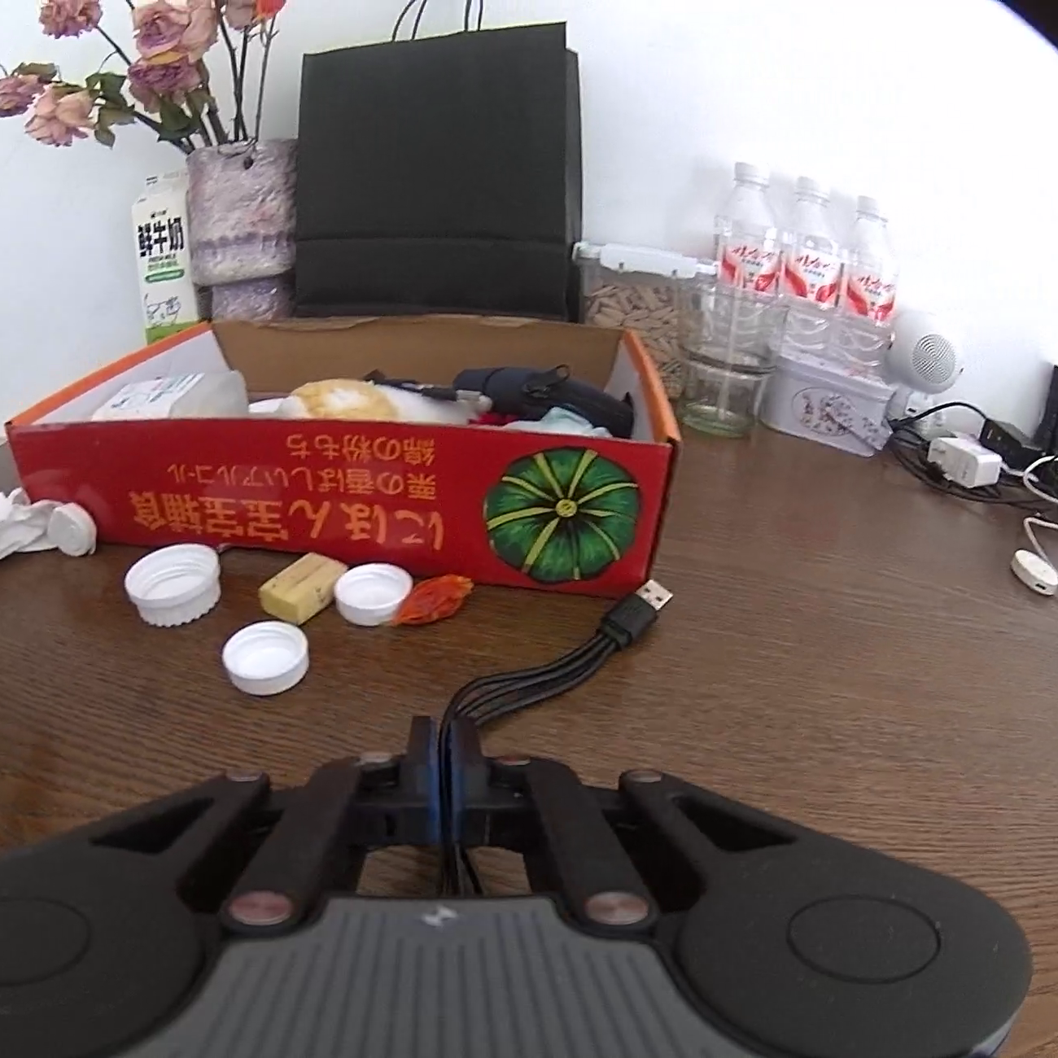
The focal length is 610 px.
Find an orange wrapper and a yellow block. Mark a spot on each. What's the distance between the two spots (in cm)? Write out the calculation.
Orange wrapper: at (435, 601), depth ≈ 23.4 cm
Yellow block: at (301, 585), depth ≈ 23.8 cm
Difference across the image ≈ 5.4 cm
Depth difference = 23.8 − 23.4 = 0.4 cm
Distance = √(difference across the image² + depth difference²) = √(5.4² + 0.4²) = 5.4 cm
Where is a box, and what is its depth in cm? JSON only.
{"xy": [358, 496], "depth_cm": 24.2}
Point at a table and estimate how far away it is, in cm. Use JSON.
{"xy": [846, 692], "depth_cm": 19.8}
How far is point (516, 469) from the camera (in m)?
0.222
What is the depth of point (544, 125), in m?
0.371
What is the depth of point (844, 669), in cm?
20.8
